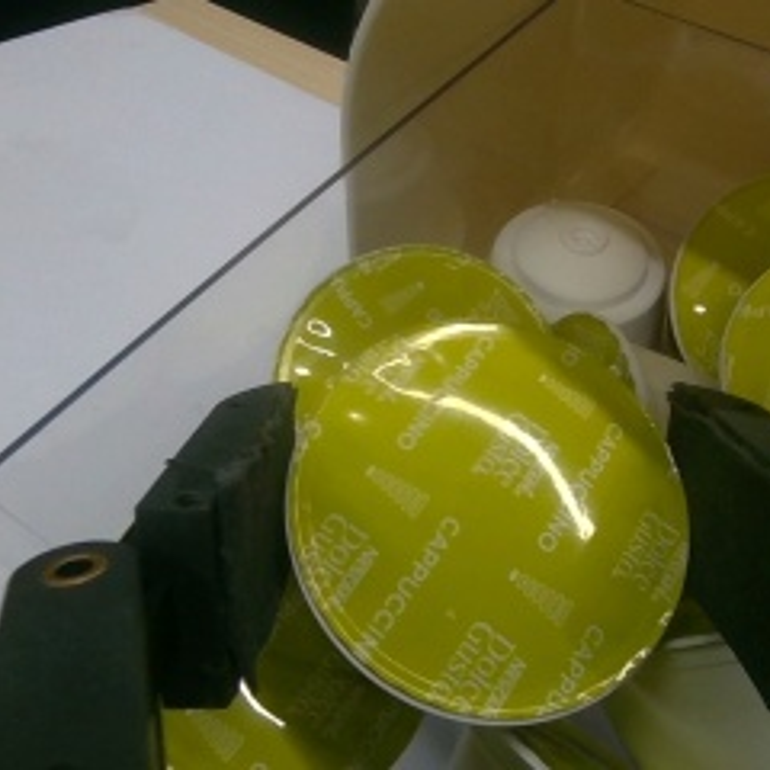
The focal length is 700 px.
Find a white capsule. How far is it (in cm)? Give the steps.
Location: (579, 264)
Edge pixels: (494, 239), (663, 288)
Span in pixels = sqrt((663 - 494)^2 + (288 - 239)^2) = 176 px
Actual span ≈ 3.7 cm
Depth = focal length * actual span / span in pixels = 700 * 3.7 / 176 = 14.7 cm
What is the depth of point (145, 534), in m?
0.07
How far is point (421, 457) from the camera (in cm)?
8.7
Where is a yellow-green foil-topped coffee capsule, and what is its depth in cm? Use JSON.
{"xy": [482, 524], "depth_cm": 8.4}
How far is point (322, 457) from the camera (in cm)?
8.8
